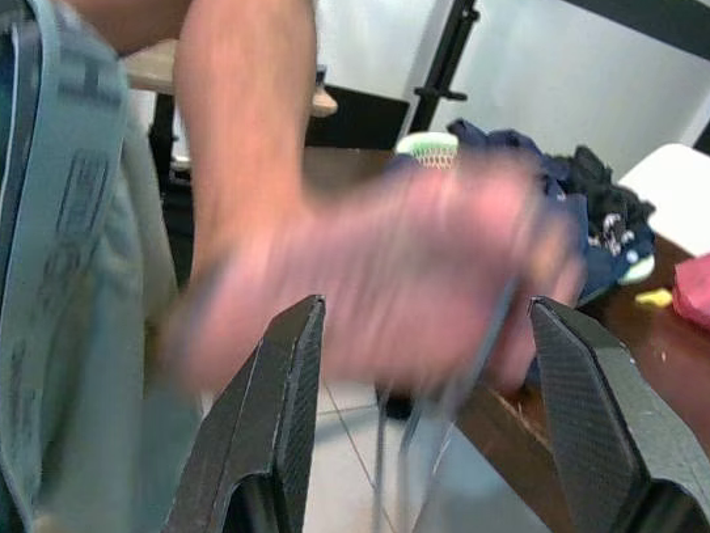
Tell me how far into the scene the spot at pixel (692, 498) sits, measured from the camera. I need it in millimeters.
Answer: 64 millimeters
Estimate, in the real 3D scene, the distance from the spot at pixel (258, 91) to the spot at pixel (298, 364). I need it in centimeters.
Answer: 18.9 centimeters
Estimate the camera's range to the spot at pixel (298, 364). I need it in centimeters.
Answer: 8.6 centimeters
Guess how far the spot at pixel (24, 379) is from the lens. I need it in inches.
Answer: 8.5 inches
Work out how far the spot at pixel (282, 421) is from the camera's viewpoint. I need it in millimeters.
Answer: 76 millimeters
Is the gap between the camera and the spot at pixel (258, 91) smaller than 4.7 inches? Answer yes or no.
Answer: no
